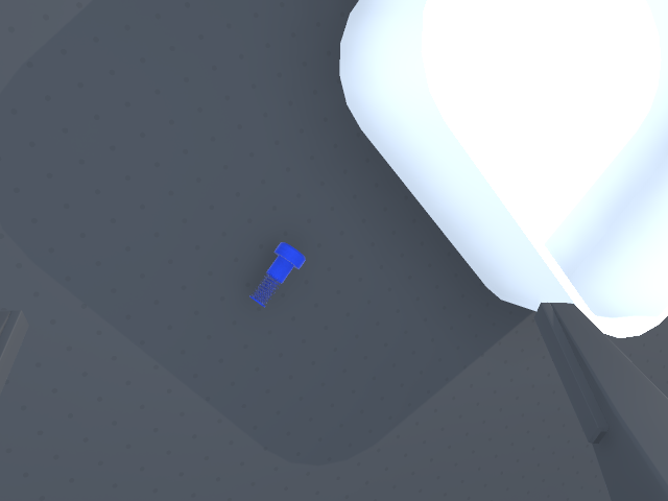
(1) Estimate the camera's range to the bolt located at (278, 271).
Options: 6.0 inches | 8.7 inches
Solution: 8.7 inches
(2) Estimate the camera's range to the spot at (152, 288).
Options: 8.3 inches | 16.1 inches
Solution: 8.3 inches
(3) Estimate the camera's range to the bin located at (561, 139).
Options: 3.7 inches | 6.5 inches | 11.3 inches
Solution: 11.3 inches
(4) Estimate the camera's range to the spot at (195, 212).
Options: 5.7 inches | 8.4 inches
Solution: 8.4 inches
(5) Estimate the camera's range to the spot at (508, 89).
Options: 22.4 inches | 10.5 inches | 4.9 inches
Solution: 10.5 inches
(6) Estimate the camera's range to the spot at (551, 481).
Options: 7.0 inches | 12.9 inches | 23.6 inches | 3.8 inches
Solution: 12.9 inches
